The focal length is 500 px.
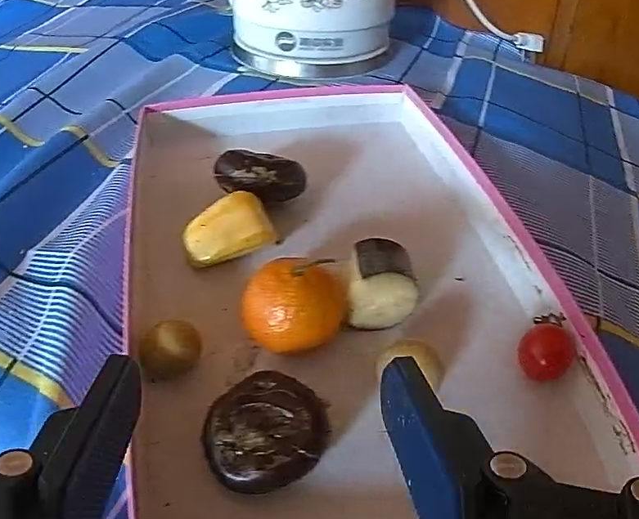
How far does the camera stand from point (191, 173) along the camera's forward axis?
0.983ft

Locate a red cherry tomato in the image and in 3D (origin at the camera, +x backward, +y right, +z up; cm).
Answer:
(546, 351), at (-19.8, 9.8, -4.0)

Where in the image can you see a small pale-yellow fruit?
[415,355]

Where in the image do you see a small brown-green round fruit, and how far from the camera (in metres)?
(171, 350), 0.186 metres

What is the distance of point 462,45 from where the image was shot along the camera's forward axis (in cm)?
50.0

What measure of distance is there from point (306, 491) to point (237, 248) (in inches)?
4.57

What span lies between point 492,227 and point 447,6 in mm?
384

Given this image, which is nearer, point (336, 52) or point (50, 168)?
point (50, 168)

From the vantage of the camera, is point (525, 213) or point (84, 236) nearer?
point (84, 236)

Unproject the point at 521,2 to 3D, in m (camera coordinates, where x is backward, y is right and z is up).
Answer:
(-0.483, 0.237, 0.283)

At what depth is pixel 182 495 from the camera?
0.165m

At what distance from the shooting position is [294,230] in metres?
0.270

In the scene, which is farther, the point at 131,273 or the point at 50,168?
the point at 50,168

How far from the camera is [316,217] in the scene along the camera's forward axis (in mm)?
278

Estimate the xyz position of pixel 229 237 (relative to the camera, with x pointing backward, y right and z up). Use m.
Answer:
(-0.231, -0.042, 0.010)

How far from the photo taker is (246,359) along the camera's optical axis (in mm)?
211

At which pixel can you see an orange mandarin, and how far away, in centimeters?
[292,305], 19.4 centimeters

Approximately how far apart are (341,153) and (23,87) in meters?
0.317

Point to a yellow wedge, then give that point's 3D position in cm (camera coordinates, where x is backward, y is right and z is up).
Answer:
(228,229), at (-23.1, -4.2, 1.4)

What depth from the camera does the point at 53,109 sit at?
34.8 cm

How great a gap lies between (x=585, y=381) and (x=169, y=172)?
10.16 inches

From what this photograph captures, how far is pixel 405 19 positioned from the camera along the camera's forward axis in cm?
53.1

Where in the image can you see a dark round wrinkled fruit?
[265,431]
